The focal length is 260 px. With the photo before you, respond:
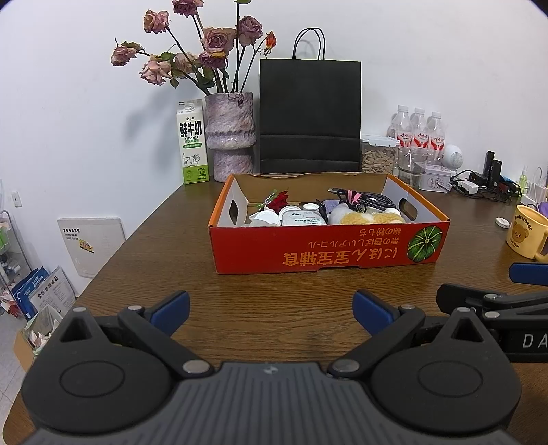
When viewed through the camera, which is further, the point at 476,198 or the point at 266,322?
the point at 476,198

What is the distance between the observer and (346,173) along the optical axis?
0.498m

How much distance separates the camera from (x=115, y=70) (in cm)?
61.9

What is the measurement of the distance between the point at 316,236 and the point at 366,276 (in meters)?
0.091

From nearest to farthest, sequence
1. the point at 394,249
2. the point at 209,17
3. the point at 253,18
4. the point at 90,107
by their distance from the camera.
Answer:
the point at 394,249, the point at 253,18, the point at 209,17, the point at 90,107

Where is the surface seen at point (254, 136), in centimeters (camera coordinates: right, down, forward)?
(-4.6, -24.9, 65.1)

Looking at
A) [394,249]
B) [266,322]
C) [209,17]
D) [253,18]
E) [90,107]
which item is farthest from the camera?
[90,107]

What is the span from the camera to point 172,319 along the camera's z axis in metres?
0.120

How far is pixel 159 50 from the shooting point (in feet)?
1.952

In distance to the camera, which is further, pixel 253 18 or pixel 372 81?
pixel 372 81

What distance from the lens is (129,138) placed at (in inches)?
29.03

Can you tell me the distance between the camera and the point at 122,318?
0.080 meters

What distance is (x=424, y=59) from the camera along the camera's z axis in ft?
1.817

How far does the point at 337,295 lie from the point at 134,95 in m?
0.830

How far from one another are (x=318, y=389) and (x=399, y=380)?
0.068 ft

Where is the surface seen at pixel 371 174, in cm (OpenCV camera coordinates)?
(20.6, -11.4, 49.8)

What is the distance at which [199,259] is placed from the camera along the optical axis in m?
0.367

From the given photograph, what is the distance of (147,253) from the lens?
1.262 ft

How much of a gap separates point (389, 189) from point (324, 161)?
204mm

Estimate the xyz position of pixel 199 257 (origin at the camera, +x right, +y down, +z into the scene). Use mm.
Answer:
(-109, 42, 372)

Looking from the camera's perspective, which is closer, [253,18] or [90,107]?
[253,18]

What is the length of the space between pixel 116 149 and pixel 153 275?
26.29 inches

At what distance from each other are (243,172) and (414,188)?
0.471 m
